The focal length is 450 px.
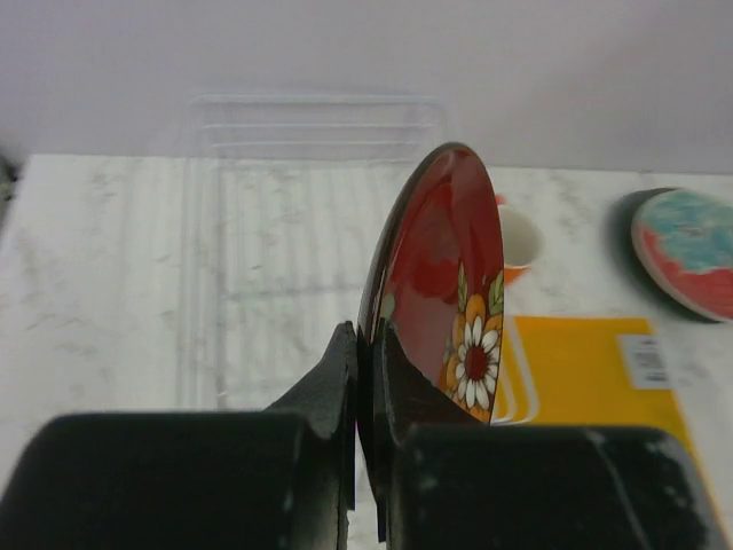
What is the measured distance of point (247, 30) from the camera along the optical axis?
0.456 m

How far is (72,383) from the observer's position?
461 mm

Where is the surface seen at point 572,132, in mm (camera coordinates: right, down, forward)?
(278, -201, 623)

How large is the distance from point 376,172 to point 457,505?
0.630 metres

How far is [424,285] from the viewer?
18.7 cm

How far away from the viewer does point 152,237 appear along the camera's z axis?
21.55 inches

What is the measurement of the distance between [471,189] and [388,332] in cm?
9.6

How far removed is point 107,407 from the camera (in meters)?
0.455

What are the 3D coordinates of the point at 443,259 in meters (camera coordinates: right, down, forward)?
(0.031, -0.007, 0.197)

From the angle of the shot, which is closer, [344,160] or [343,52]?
[343,52]

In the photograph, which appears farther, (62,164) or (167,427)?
(62,164)

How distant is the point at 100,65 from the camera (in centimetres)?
47.8

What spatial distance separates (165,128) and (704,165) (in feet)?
2.641

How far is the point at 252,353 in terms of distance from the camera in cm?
49.9

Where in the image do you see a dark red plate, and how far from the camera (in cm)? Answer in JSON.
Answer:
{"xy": [446, 287], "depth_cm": 20.3}

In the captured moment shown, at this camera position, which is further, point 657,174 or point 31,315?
point 657,174

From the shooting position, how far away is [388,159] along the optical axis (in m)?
0.641

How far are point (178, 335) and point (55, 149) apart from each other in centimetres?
31.4
